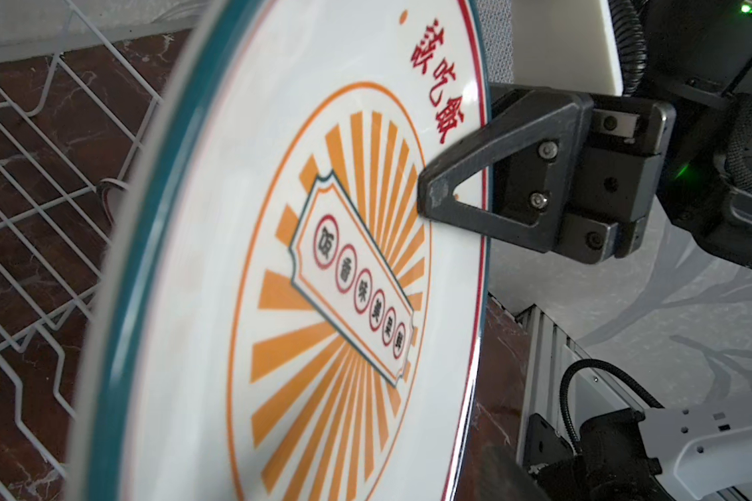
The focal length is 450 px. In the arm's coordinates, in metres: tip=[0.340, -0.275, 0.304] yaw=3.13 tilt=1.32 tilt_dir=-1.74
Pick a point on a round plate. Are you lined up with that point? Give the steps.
Round plate: pixel (334, 340)
Going straight down, the gripper lands at: (310, 491)
Gap right in the picture ≈ -0.001 m
Gap up in the picture ≈ 0.029 m
Picture right, in the arm's axes = (cos(yaw), sin(yaw)) = (cos(3.13), sin(3.13)) = (-1.000, 0.012)
Picture up, in the arm's axes = (-sin(yaw), cos(yaw)) = (-0.012, -1.000)
Move = gap right × picture right + gap up × picture up = -0.001 × (-1.000, 0.012) + 0.029 × (-0.012, -1.000) = (0.001, -0.029) m
New position = tip + move = (0.340, -0.275) + (0.001, -0.029) = (0.341, -0.304) m
Length of the move = √(0.001² + (-0.029)²) = 0.029 m
Lined up (within 0.02 m)? 0.029 ≥ 0.02, so no
